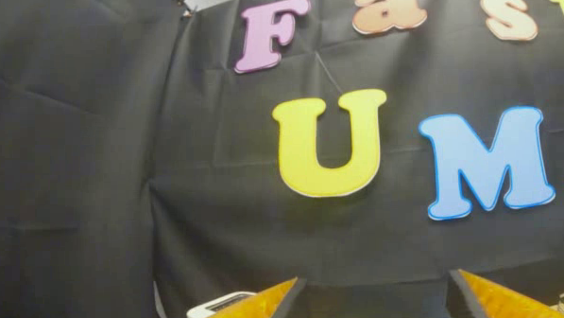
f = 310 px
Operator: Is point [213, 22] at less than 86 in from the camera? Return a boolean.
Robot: True
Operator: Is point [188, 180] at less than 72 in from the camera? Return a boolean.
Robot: True
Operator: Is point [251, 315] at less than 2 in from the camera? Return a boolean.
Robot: False
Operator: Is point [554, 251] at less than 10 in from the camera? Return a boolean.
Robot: False
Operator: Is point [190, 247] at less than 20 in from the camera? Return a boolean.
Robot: False
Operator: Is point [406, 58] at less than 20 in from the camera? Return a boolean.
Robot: False
